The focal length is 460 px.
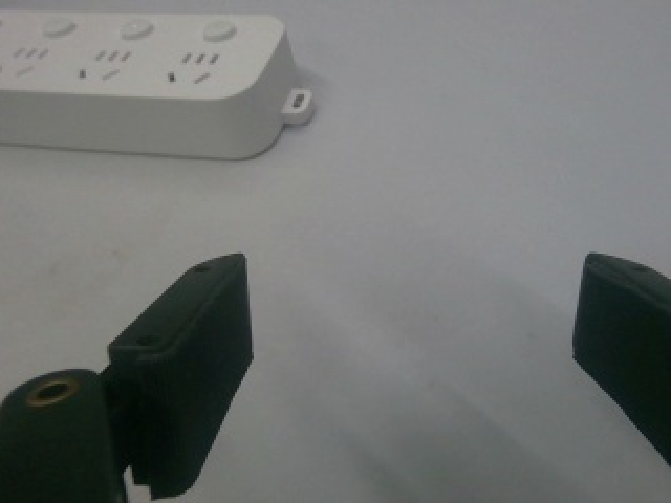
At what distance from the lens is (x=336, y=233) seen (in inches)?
6.80

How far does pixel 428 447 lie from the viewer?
124 mm

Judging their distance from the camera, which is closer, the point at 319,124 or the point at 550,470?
the point at 550,470

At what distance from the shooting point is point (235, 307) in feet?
0.290

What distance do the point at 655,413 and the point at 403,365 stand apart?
0.074 meters

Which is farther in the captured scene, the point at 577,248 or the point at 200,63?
the point at 200,63

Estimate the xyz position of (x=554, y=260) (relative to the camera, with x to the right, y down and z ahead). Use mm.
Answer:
(77, 3, 155)

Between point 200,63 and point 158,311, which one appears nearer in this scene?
point 158,311

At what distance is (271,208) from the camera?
18.4cm

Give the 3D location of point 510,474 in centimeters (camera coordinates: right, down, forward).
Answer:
(4.6, 5.9, 11.7)

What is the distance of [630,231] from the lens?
0.524ft

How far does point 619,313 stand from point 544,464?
0.194 ft

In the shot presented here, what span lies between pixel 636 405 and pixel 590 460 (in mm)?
50

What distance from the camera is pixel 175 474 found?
6.9 centimetres

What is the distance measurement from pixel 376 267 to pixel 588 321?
0.082 metres

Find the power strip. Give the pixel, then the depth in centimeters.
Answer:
(107, 84), 19.3 centimeters

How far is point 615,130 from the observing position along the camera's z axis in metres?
0.192

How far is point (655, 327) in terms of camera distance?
0.236 feet
